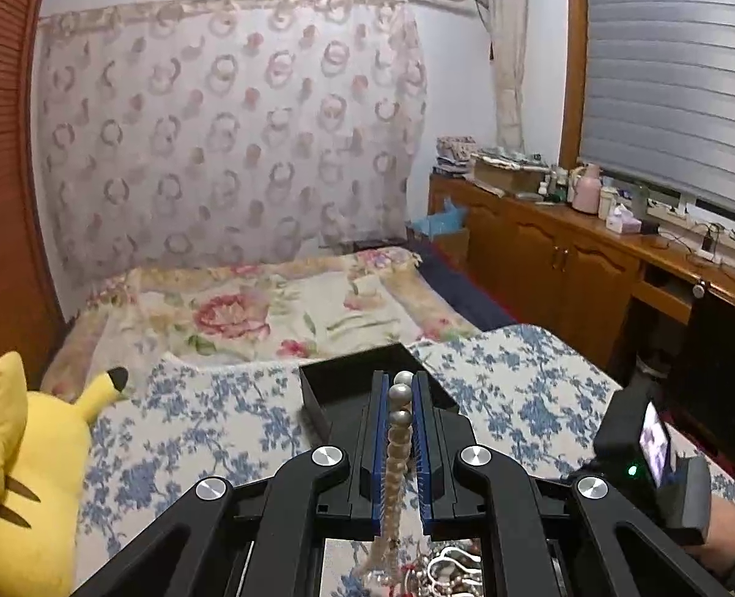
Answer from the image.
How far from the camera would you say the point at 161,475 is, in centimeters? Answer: The depth is 32 cm.
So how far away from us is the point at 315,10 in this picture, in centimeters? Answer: 164 cm from the camera.
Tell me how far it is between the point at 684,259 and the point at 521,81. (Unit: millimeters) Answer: My estimate is 1487 mm.
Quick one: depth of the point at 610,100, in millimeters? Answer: I'd say 1478 mm.
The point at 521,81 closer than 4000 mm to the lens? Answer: yes
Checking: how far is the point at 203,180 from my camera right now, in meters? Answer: It's about 1.85 m away.
